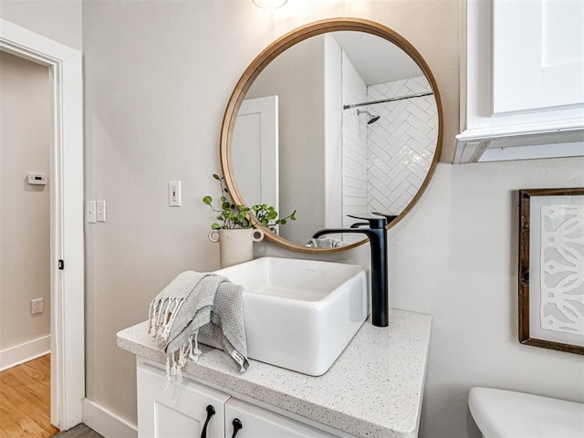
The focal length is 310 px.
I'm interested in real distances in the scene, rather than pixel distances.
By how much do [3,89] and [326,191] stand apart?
108 inches

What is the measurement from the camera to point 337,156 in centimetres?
104

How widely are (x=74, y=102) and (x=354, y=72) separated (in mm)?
1511

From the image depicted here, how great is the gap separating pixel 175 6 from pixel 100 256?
4.19 ft

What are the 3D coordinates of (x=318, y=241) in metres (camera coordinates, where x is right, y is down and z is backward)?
(0.09, 0.08, -1.07)

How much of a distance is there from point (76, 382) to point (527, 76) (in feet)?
7.37

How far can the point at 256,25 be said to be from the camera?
3.81ft

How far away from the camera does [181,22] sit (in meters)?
1.35

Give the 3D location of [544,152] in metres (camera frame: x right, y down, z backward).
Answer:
(0.60, -0.16, -0.74)

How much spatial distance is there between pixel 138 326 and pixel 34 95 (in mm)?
2646

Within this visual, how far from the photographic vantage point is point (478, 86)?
1.81 ft

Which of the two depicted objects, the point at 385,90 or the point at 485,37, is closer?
the point at 485,37

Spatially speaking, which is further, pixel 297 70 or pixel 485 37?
pixel 297 70

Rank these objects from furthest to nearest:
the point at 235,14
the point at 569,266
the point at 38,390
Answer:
the point at 38,390 > the point at 235,14 > the point at 569,266

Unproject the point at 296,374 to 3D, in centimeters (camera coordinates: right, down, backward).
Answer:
(1, 30, -61)

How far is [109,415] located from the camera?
1.59 m

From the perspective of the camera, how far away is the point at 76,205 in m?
1.68

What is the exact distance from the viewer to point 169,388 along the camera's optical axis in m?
0.72

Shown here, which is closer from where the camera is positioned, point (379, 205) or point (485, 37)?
point (485, 37)

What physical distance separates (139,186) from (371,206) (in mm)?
1122

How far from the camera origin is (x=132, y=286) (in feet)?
5.05

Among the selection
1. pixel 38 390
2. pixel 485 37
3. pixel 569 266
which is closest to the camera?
pixel 485 37

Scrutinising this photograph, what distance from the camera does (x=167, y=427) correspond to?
0.73 meters
